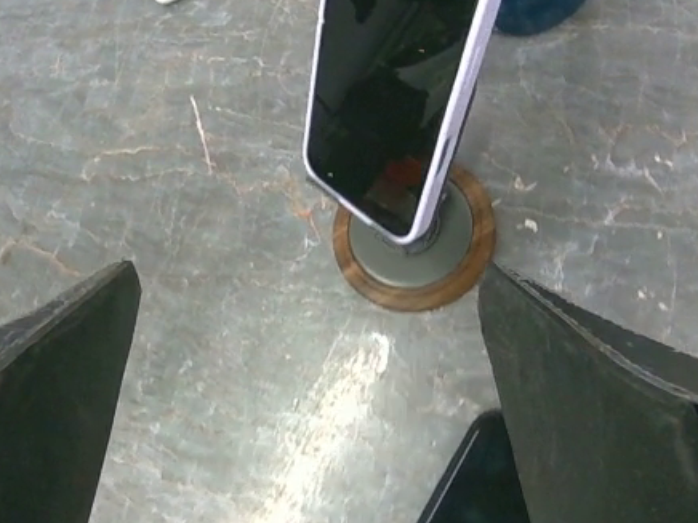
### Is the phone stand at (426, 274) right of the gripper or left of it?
Right

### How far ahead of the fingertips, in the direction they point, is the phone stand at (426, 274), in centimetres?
10.6 centimetres

